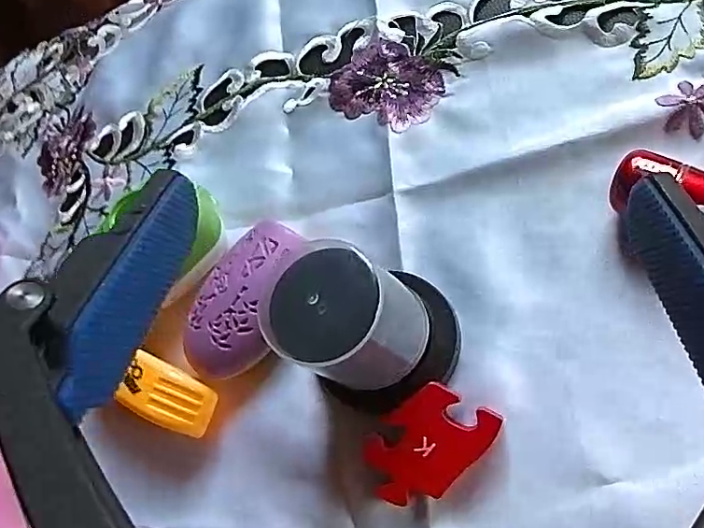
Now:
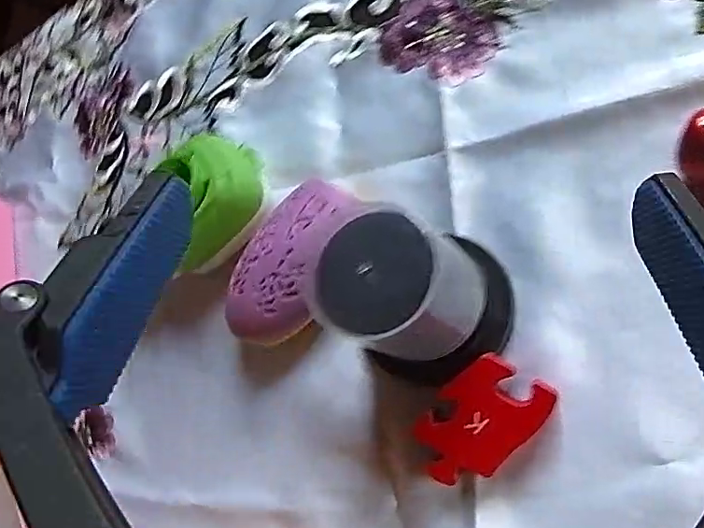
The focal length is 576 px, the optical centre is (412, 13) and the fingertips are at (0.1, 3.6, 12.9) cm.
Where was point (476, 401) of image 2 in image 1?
[424, 426]
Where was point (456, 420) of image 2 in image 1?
[405, 444]
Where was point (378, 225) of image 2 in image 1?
[328, 260]
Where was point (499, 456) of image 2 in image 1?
[447, 478]
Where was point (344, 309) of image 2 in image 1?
[296, 339]
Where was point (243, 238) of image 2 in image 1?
[199, 276]
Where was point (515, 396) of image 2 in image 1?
[462, 421]
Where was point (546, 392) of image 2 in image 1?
[492, 417]
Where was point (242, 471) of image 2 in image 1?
[203, 499]
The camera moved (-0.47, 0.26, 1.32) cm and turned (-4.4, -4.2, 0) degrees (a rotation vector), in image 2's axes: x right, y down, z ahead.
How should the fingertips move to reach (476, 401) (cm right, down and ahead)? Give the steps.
Match in image 1: (424, 426)
Lens distortion: too large to triangulate
Depth by eye ≈ 14.9 cm
Right of the camera ≈ 2.0 cm
Down from the camera ≈ 12.1 cm
Offset = (right, down, depth) − fingertips = (2.0, 12.1, 14.9) − (0.1, 3.6, 12.9) = (1.9, 8.5, 2.0) cm
Is that point where the fingertips would close? no
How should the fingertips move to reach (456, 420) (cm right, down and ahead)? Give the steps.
Match in image 1: (405, 444)
Lens distortion: too large to triangulate
Depth by eye ≈ 14.7 cm
Right of the camera ≈ 1.4 cm
Down from the camera ≈ 12.7 cm
Offset = (right, down, depth) − fingertips = (1.4, 12.7, 14.7) − (0.1, 3.6, 12.9) = (1.3, 9.1, 1.8) cm
Is that point where the fingertips would close? no
